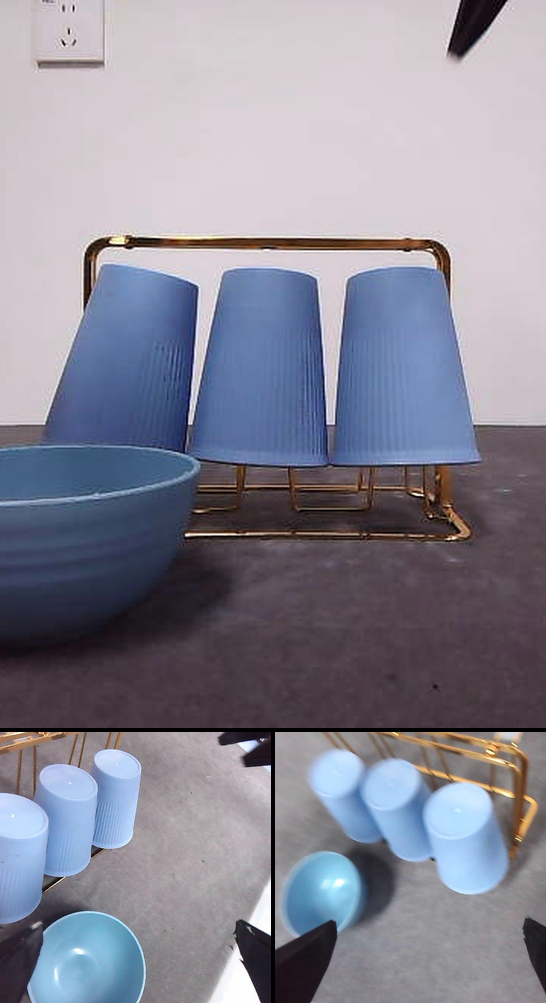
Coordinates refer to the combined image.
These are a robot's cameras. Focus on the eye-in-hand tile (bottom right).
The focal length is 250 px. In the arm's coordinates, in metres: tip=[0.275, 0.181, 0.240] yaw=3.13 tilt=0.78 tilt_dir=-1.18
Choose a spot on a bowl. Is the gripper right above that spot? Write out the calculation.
Bowl: pixel (321, 892)
Going straight down, the gripper lands at: (492, 945)
Offset right in the image ≈ -0.245 m
Offset up in the image ≈ 0.076 m
Image right, in the arm's axes = (cos(yaw), sin(yaw)) = (cos(3.13), sin(3.13)) = (-1.000, 0.012)
Image up, in the arm's axes = (-sin(yaw), cos(yaw)) = (-0.012, -1.000)
Move = offset right · image right + offset up · image up = -0.245 · (-1.000, 0.012) + 0.076 · (-0.012, -1.000) = (0.244, -0.079) m
Goal = tip + move = (0.275, 0.181) + (0.244, -0.079) = (0.519, 0.102) m
Distance to move = √(0.244² + (-0.079)²) = 0.256 m
Lined up (within 0.02 m)? 0.256 ≥ 0.02, so no
